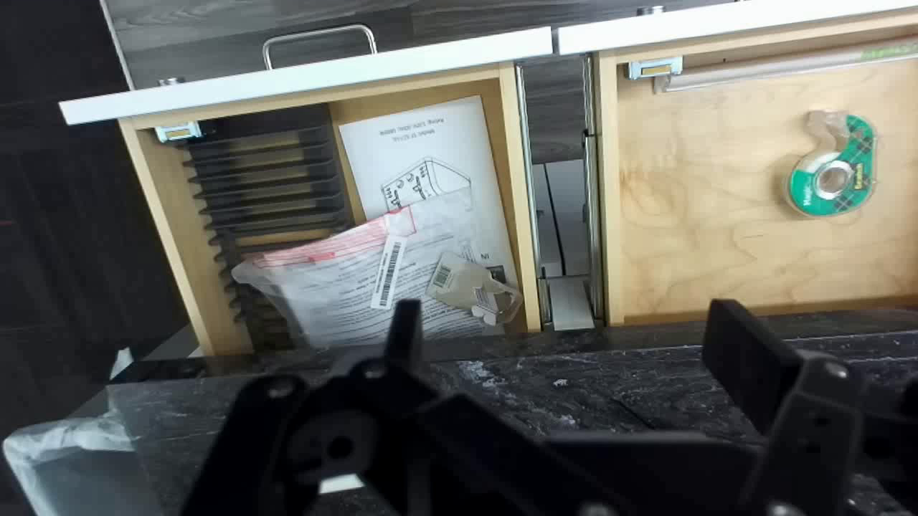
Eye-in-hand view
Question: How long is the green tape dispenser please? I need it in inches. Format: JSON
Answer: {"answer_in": 3.6}

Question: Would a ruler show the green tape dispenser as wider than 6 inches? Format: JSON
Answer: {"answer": false}

